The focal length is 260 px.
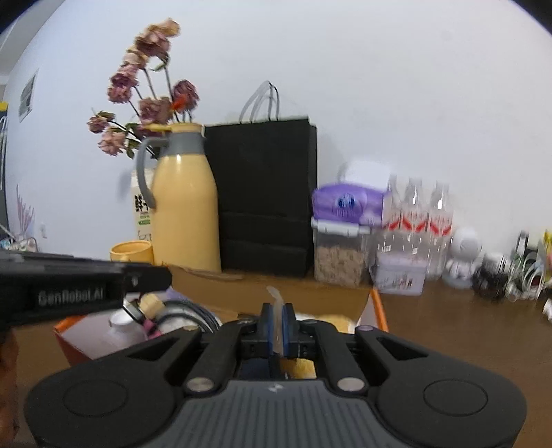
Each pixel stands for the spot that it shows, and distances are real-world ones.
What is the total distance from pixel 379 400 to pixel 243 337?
57 millimetres

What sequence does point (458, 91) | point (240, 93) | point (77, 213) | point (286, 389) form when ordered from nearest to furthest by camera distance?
point (286, 389), point (458, 91), point (240, 93), point (77, 213)

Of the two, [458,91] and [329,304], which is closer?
[329,304]

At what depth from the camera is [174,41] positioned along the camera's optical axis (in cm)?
56.5

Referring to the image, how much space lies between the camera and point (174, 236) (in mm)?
436

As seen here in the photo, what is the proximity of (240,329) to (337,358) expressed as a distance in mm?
40

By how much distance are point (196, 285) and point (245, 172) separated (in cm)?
26.4

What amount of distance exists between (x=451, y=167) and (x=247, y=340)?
601mm

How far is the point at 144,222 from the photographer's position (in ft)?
1.801

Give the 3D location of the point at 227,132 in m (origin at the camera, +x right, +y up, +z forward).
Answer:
(-0.108, 0.255, 0.513)

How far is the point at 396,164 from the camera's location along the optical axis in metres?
0.512

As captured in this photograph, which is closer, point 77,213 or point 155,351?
point 155,351

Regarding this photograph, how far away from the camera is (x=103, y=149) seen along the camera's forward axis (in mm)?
456

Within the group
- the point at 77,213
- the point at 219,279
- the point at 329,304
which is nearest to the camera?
the point at 329,304

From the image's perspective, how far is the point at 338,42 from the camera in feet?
1.502

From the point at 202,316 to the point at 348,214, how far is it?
302 mm

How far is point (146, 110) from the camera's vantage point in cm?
42.5

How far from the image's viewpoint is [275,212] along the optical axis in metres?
0.517

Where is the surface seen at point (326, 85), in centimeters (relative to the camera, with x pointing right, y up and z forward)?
(11.6, 38.3, 50.4)

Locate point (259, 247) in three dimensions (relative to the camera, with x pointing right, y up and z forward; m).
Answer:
(-0.036, 0.003, 0.542)

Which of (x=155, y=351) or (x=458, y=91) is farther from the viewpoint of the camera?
(x=458, y=91)

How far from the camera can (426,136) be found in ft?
1.538

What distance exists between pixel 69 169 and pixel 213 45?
0.885 meters
